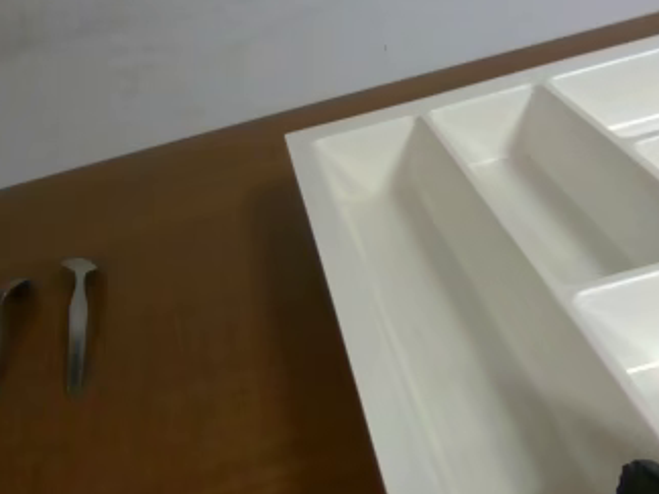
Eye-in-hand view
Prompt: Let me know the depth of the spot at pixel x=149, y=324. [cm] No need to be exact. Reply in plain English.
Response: From where the picture was taken, the spot at pixel x=149, y=324 is about 40 centimeters away.

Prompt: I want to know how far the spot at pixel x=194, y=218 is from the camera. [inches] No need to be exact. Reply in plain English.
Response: The spot at pixel x=194, y=218 appears at a camera distance of 19 inches.

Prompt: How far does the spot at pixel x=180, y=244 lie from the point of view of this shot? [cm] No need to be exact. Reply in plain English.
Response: The camera sees the spot at pixel x=180, y=244 at a depth of 47 centimeters.

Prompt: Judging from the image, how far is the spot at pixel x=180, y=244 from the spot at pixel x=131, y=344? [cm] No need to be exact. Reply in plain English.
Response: The segment joining the spot at pixel x=180, y=244 and the spot at pixel x=131, y=344 has a length of 10 centimeters.

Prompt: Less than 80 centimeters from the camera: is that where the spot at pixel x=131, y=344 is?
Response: Yes.

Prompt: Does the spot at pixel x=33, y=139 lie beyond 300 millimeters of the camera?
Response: Yes.

